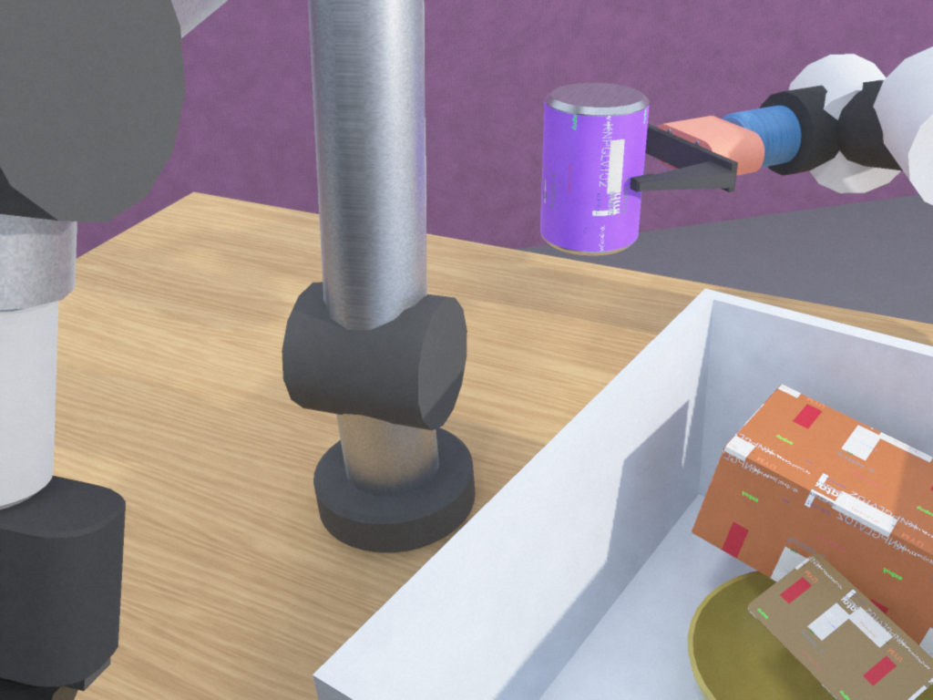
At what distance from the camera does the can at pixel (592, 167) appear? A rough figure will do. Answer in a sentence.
The camera is separated from the can at pixel (592, 167) by 70 centimetres.
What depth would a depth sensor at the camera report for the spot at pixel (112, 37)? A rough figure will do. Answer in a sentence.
The camera is separated from the spot at pixel (112, 37) by 30 centimetres.
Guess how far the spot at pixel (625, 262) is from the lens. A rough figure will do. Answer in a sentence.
The image puts the spot at pixel (625, 262) at a depth of 298 centimetres.
